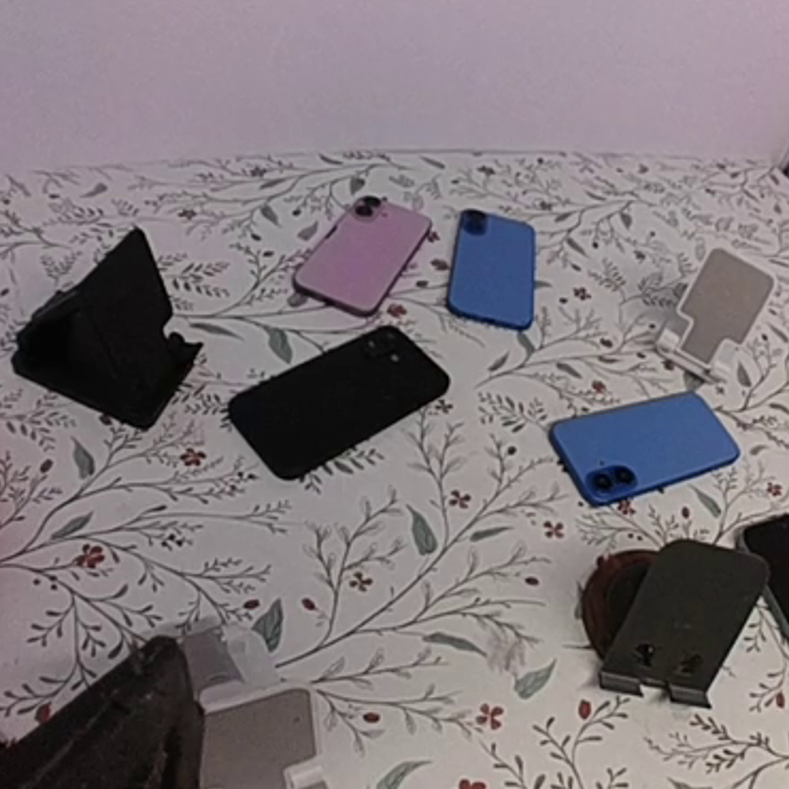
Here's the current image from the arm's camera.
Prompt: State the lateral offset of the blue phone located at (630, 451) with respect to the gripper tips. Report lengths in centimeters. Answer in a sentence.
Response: My estimate is 9.5 cm to the right.

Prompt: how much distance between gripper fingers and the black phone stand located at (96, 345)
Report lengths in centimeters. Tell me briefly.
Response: Approximately 35.6 cm.

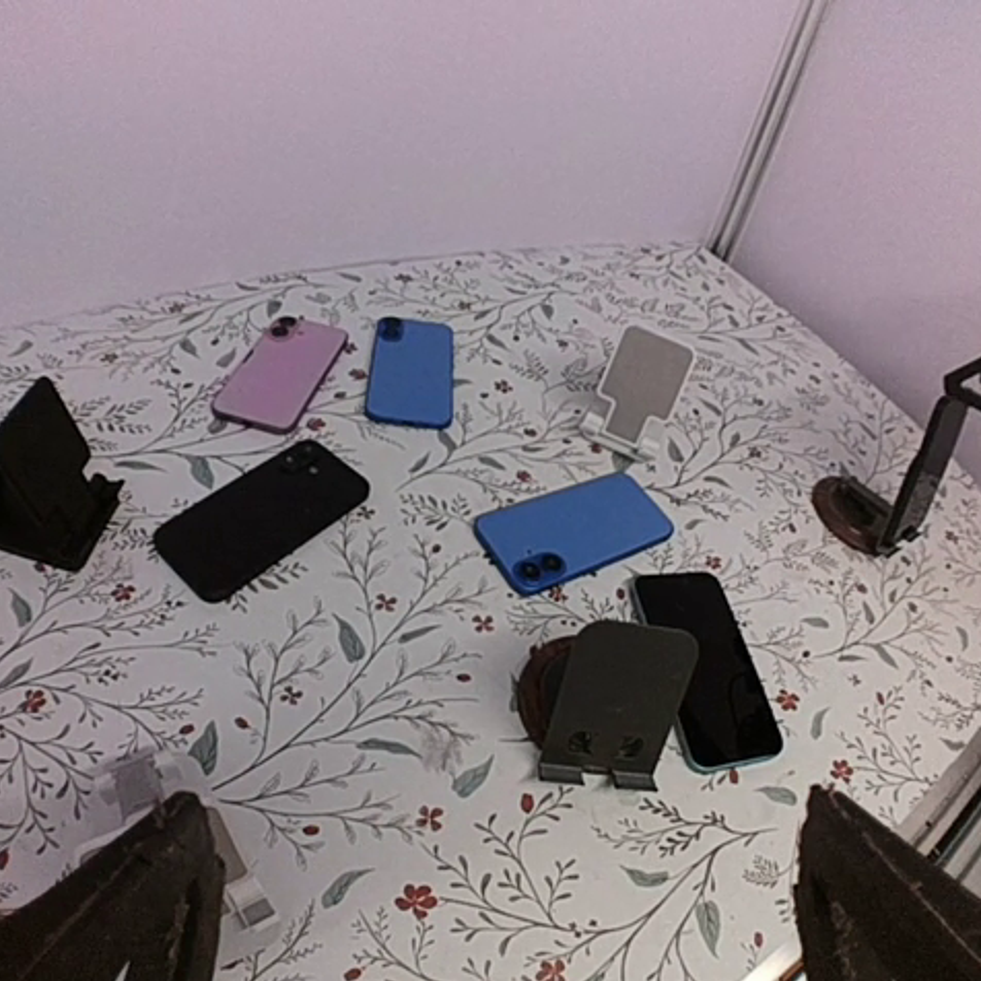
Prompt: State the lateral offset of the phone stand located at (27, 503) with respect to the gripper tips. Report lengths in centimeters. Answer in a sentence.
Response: My estimate is 27.9 cm to the left.

